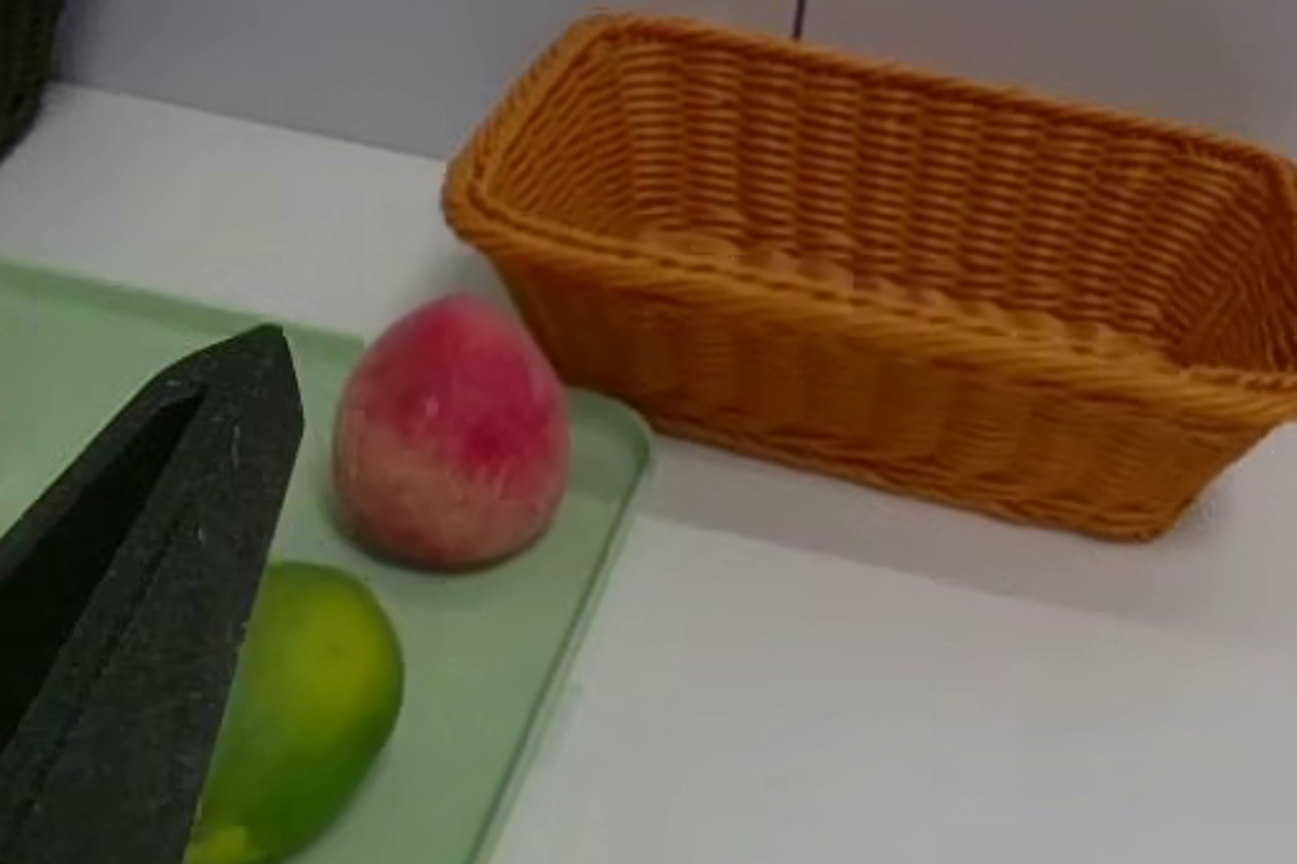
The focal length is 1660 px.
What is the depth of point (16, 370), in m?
0.555
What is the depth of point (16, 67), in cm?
64.4
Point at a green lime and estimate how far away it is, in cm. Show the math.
Location: (314, 697)
Edges: (271, 863), (348, 575)
Apparent size = √((348 - 271)² + (863 - 575)²) = 298 px
Actual size ≈ 7.0 cm
Distance = focal length × actual size / apparent size = 1660 × 7.0 / 298 = 39.0 cm
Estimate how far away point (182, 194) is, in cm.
67.0
